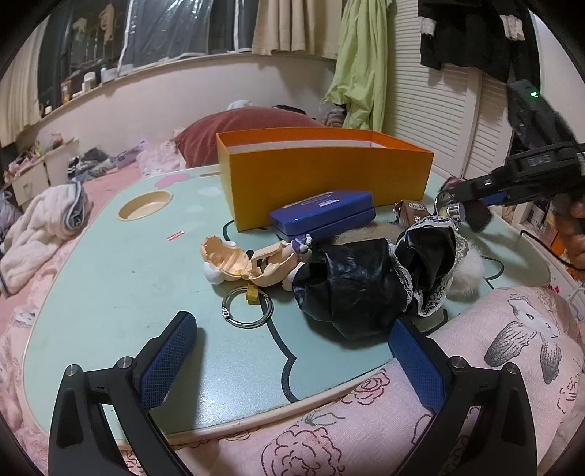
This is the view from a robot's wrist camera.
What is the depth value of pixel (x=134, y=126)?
101.5 centimetres.
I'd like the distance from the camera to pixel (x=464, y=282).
13.6 centimetres.
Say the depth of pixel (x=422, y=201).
26.3 centimetres.
